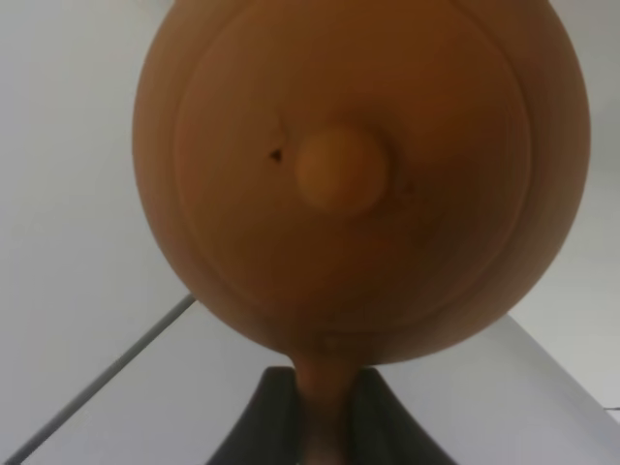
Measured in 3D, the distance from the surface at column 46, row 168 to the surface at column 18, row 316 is 65 millimetres.
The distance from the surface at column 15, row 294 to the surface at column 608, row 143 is 230 millimetres.
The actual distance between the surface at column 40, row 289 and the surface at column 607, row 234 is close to 218 millimetres.
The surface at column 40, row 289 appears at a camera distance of 248 millimetres.
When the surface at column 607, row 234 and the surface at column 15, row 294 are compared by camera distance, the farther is the surface at column 15, row 294.
